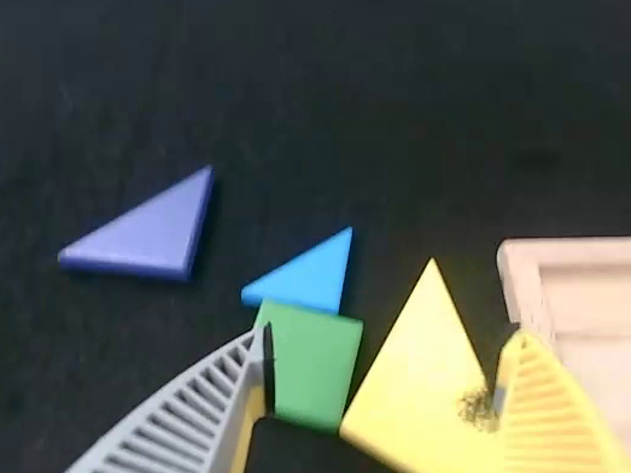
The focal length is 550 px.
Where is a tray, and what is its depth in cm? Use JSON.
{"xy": [601, 263], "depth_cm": 19.2}
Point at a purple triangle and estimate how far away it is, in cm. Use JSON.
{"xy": [150, 233], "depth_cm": 19.7}
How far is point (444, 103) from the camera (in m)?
0.240
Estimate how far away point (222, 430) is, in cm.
9.5
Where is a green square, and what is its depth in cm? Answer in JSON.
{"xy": [311, 365], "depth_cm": 17.1}
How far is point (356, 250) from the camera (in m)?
0.203
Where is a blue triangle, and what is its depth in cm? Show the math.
Position in the image: (305, 278)
Edge pixels: (293, 257), (324, 312)
Apparent size = sqrt((324 - 293)^2 + (312 - 257)^2) = 63 px
Real size ≈ 2.3 cm
Distance from the camera = focal length * real size / apparent size = 550 * 2.3 / 63 = 20.1 cm
